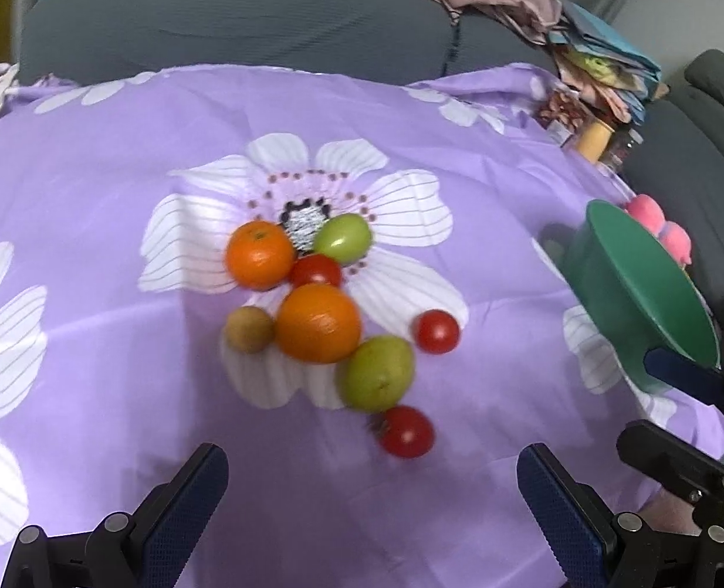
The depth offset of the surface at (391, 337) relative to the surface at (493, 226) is -10.7 cm.
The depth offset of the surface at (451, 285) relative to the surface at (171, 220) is 6.1 cm.
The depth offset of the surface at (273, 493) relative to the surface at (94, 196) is -8.0 cm.
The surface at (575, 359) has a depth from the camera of 23.3 cm.
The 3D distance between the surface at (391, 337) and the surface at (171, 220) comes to 15.2 cm.
